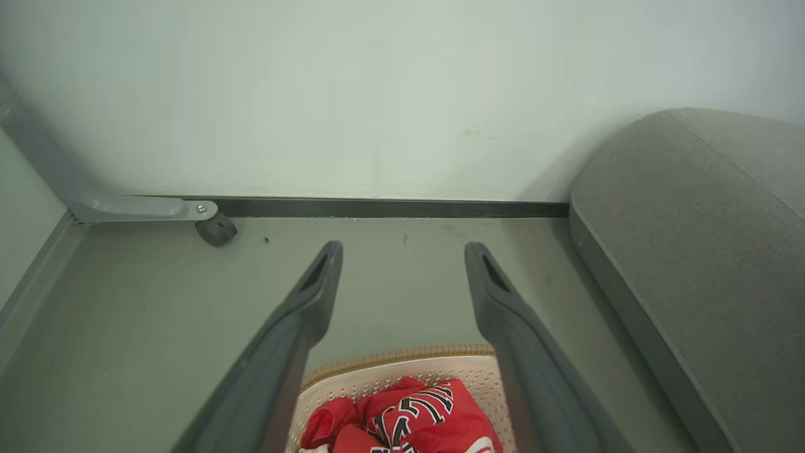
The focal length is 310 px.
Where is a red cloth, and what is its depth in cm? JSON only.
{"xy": [334, 416], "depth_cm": 31.9}
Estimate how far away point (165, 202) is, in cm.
47.8
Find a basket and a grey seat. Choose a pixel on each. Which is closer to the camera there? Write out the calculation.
Basket: at (434, 363), depth ≈ 34.1 cm
Grey seat: at (688, 197), depth ≈ 40.1 cm
Compare the depths: 34.1 < 40.1
Closer: basket
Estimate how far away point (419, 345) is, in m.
0.47
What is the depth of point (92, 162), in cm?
44.5
